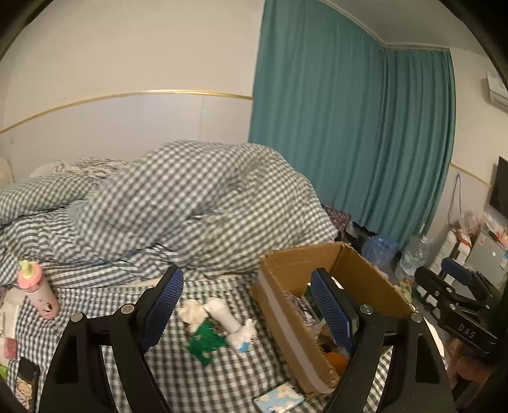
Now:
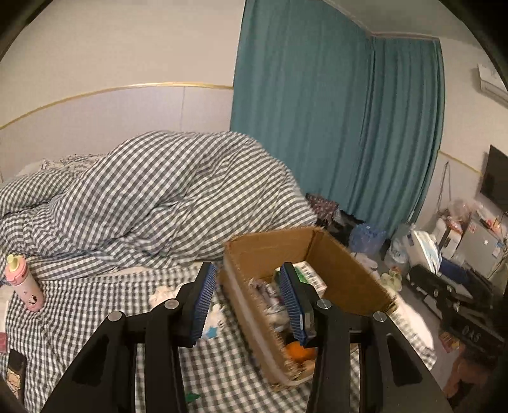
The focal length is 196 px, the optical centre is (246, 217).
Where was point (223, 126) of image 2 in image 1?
[242, 136]
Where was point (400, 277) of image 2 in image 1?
[410, 290]
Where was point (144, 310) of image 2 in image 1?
[171, 322]
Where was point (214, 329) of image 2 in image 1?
[247, 343]
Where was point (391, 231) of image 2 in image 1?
[402, 243]
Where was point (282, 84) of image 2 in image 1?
[299, 96]
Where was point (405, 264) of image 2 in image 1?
[415, 276]
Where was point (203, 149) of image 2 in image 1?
[234, 162]
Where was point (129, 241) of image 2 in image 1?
[154, 252]
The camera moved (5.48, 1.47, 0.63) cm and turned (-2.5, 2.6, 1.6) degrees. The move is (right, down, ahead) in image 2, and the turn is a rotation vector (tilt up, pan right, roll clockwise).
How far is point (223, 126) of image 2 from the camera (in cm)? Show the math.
Match in image 1: (242, 136)
Lens distortion: too large to triangulate
Depth by eye ≈ 122.5 cm
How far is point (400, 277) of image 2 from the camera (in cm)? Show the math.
Match in image 1: (410, 290)
Lens distortion: too large to triangulate
Depth by eye ≈ 123.2 cm
